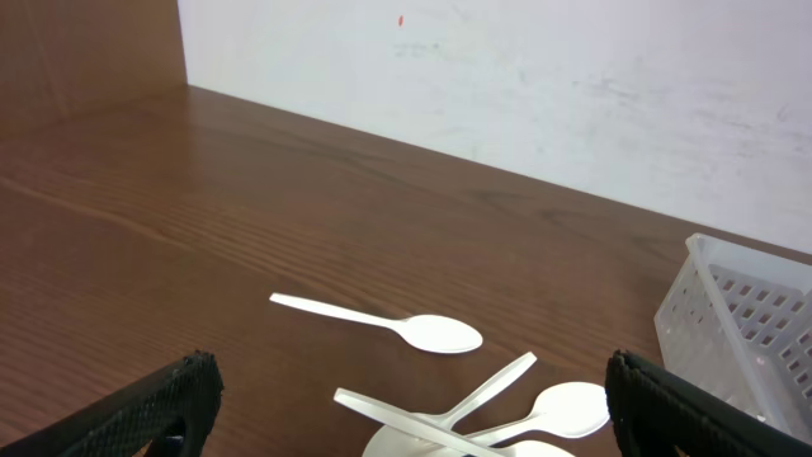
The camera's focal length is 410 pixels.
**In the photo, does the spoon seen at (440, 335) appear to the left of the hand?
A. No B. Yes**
A

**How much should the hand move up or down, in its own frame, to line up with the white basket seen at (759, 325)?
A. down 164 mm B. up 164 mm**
A

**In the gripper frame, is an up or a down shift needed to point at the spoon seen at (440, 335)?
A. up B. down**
B

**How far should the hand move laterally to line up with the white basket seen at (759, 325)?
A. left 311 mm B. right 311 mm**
B

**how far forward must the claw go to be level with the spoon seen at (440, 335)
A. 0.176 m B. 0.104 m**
A

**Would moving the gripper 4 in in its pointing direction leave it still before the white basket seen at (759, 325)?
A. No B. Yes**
B

